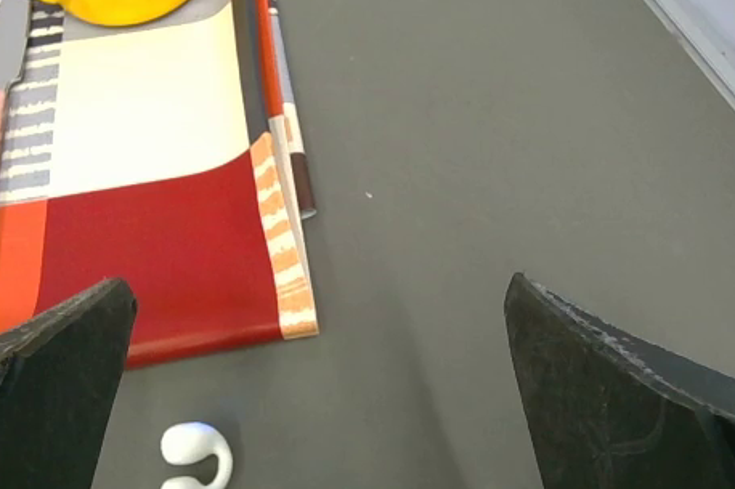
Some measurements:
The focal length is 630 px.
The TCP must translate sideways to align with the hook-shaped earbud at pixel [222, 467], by 3.3 centimeters left.
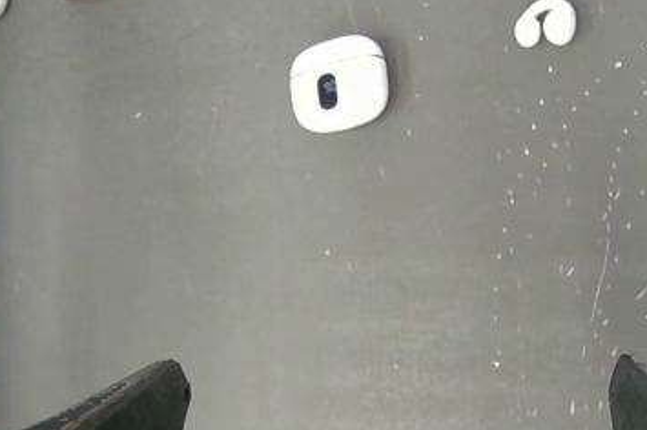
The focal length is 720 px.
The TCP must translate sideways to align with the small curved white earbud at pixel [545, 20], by 6.3 centimeters right.
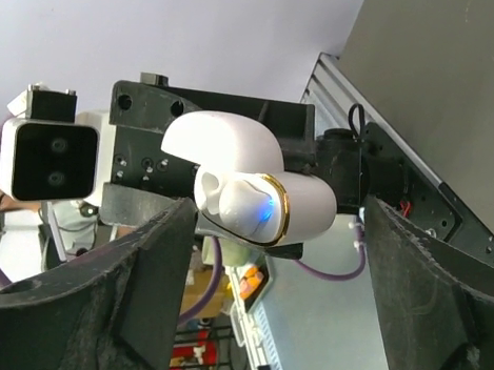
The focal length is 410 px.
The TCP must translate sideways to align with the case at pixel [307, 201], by 0.9 centimeters right.
